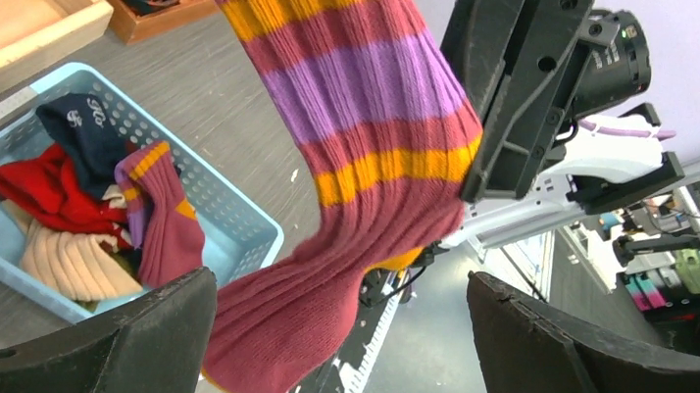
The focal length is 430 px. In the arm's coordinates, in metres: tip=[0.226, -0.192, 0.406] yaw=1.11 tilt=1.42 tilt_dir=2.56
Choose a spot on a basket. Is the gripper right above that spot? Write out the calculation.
Basket: pixel (5, 136)
Going straight down, the gripper lands at: (290, 294)
Gap right in the picture ≈ -0.141 m
Gap up in the picture ≈ 0.207 m
Picture right, in the arm's axes = (cos(yaw), sin(yaw)) = (cos(1.11), sin(1.11)) = (0.445, 0.896)
Picture up, in the arm's axes = (-sin(yaw), cos(yaw)) = (-0.896, 0.445)
Move = gap right × picture right + gap up × picture up = -0.141 × (0.445, 0.896) + 0.207 × (-0.896, 0.445) = (-0.248, -0.034) m
New position = tip + move = (0.226, -0.192) + (-0.248, -0.034) = (-0.022, -0.226) m
Distance to move = √((-0.248)² + (-0.034)²) = 0.250 m
Lined up (within 0.02 m)? 0.250 ≥ 0.02, so no
